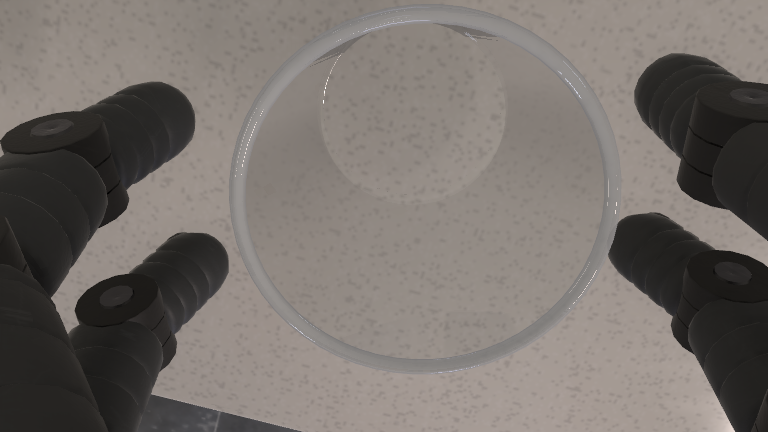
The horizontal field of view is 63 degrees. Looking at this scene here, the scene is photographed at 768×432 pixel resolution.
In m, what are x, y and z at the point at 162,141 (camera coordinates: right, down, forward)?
(-0.042, -0.014, 0.117)

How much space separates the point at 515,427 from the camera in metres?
0.258

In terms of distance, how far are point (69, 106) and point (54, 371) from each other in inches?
7.00

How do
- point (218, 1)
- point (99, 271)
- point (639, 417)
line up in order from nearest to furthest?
point (218, 1), point (99, 271), point (639, 417)

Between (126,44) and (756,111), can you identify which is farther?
(126,44)

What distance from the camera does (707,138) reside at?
0.099 metres

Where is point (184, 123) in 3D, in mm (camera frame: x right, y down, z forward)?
(-39, -18, 122)

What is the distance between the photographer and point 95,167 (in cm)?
10.4

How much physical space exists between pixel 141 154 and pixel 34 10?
0.411 ft

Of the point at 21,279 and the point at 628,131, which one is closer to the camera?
the point at 21,279

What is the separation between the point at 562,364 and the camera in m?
0.247

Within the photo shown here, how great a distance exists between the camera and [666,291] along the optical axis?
12.7cm

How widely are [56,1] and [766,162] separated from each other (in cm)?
20.4

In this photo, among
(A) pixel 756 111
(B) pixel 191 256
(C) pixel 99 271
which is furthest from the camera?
(C) pixel 99 271

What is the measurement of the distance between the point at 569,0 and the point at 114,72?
15.1cm

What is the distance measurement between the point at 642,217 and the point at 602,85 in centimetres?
8.3

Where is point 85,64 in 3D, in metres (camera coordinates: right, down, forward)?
(-0.099, -0.050, 0.208)

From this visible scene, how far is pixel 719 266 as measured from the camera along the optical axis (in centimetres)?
12.1

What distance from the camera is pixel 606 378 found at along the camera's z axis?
0.817 ft

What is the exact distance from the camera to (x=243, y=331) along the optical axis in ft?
0.800

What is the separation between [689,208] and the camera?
222 millimetres

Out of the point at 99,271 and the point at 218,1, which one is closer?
the point at 218,1

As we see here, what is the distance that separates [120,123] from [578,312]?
0.604ft
